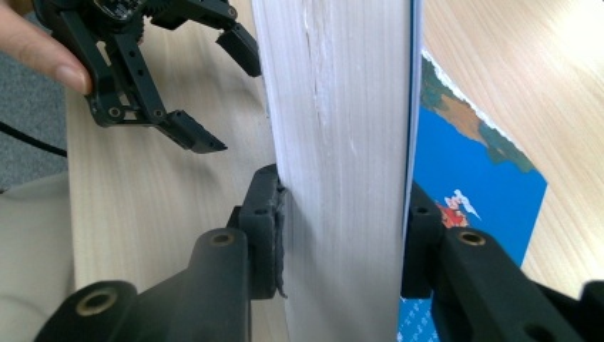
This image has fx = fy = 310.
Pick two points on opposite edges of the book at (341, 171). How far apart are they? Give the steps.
True span ≈ 3.7 cm
Opposite edges: (278, 171), (412, 171)
Span in the image = 412 - 278 = 134 px
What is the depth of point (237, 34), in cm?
22.2
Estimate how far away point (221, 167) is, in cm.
23.9
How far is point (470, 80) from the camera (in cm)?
30.3
